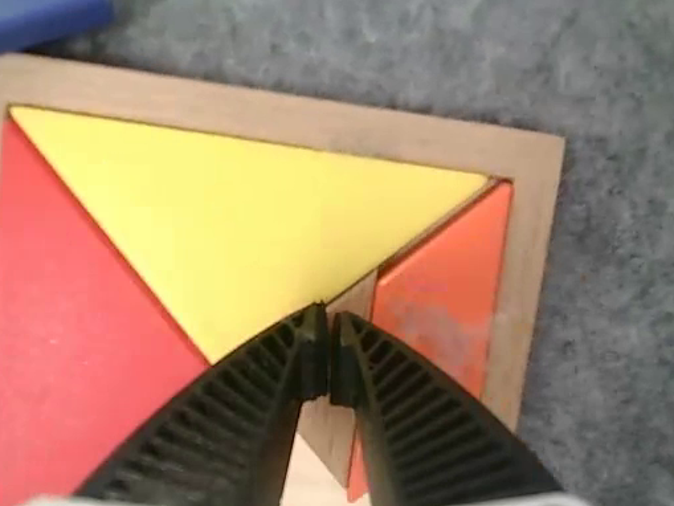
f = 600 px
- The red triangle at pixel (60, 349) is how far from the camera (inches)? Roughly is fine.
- Approx. 5 inches
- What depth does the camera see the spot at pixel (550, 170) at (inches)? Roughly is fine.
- Approx. 5 inches
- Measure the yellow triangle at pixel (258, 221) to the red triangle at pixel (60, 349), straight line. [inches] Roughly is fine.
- Approx. 2 inches
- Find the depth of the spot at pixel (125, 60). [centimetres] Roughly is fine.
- Approx. 12 centimetres
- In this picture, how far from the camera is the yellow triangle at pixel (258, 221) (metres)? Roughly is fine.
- Approx. 0.13 metres
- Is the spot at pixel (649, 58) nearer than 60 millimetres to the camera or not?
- No
